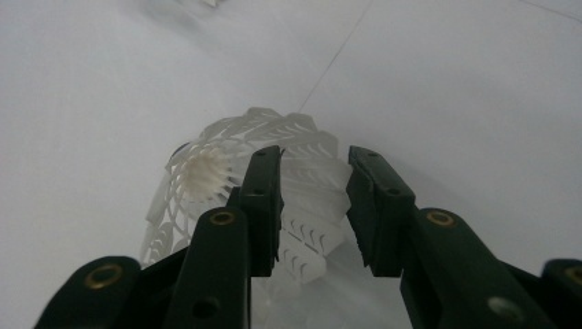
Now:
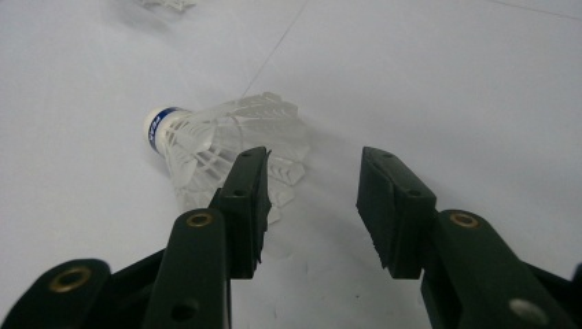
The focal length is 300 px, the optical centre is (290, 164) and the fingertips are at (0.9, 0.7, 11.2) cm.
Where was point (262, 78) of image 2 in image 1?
[313, 105]
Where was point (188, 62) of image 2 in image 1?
[223, 74]
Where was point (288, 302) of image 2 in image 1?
out of view
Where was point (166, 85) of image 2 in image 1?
[197, 102]
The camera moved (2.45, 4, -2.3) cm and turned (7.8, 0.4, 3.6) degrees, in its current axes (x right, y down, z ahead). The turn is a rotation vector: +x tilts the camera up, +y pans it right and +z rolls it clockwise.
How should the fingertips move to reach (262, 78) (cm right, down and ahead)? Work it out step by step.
In image 1: (313, 105)
Lens distortion: small
Without the rotation = (313, 105) rotated by (-7.8, -0.4, -3.6) degrees = (308, 145)
Disparity in y = 145 - 78 = 67 px
Pixels from centre = 145 - 164 = -19 px
Depth = (focal length * move down - pixels from centre * move ahead) / disparity = (300 * 4 - (-19) * (-2.3)) / 67 = (1200 - 43.7) / 67 = 1156.3 / 67 = 17.3 cm
Right of the camera = (x - centre x) * depth / focal length = (262 - 290) * 17.3 / 300 = -1.6 cm
Down from the camera = (y - centre y) * depth / focal length = (78 - 164) * 17.3 / 300 = -5.0 cm
Offset = (right, down, depth) - fingertips = (-1.6, -5.0, 17.3) - (0.9, 0.7, 11.2) = (-2.5, -5.7, 6.1) cm
If I closed now, would that point be between the fingertips? no
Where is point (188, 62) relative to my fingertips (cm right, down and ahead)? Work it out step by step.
In image 1: (223, 74)
Lens distortion: small
Without the rotation = (223, 74) rotated by (-7.8, -0.4, -3.6) degrees = (219, 121)
Disparity in y = 121 - 62 = 59 px
Pixels from centre = 121 - 164 = -43 px
Depth = (focal length * move down - pixels from centre * move ahead) / disparity = (300 * 4 - (-43) * (-2.3)) / 59 = (1200 - 98.9) / 59 = 1101.1 / 59 = 18.7 cm
Right of the camera = (x - centre x) * depth / focal length = (188 - 290) * 18.7 / 300 = -6.4 cm
Down from the camera = (y - centre y) * depth / focal length = (62 - 164) * 18.7 / 300 = -6.4 cm
Offset = (right, down, depth) - fingertips = (-6.4, -6.4, 18.7) - (0.9, 0.7, 11.2) = (-7.3, -7.1, 7.5) cm
If I closed now, would that point be between the fingertips? no
